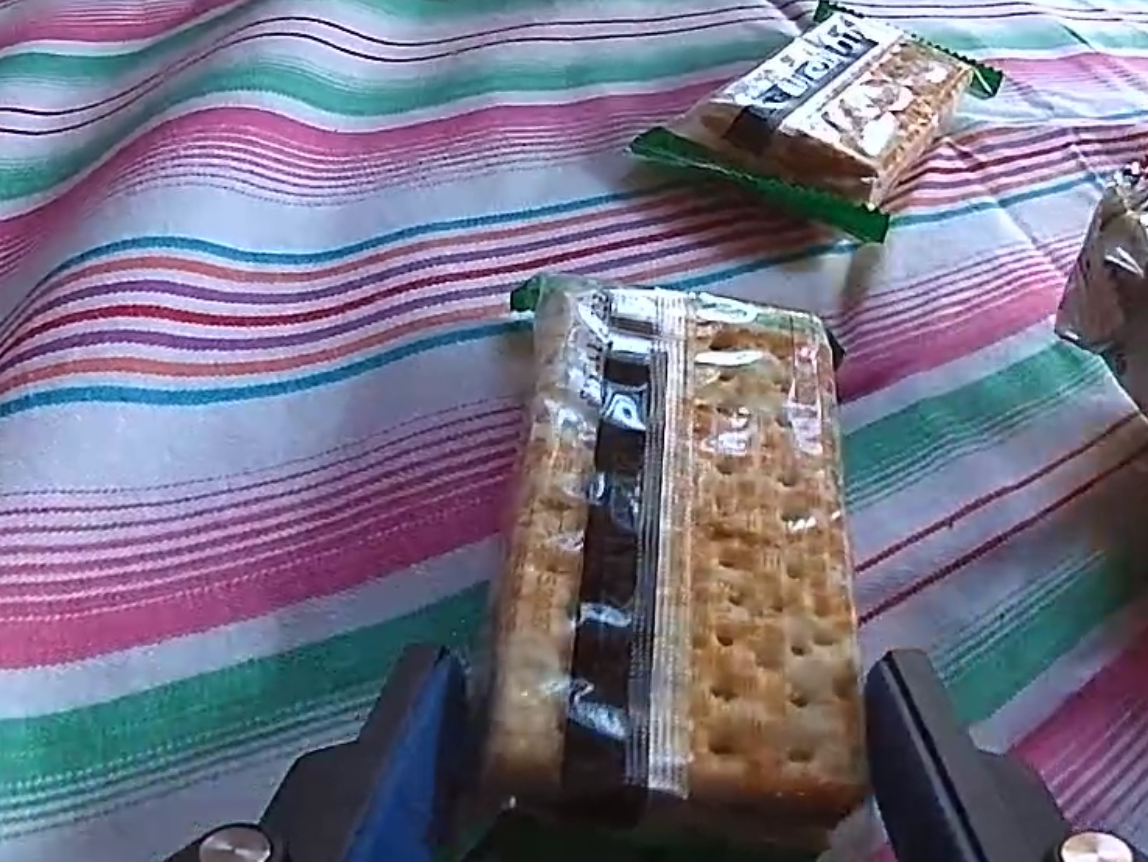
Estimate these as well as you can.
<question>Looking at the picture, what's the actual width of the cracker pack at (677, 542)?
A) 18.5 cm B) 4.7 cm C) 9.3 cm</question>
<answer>B) 4.7 cm</answer>
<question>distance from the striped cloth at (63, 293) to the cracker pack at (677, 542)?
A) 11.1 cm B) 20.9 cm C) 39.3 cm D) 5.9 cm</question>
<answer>A) 11.1 cm</answer>
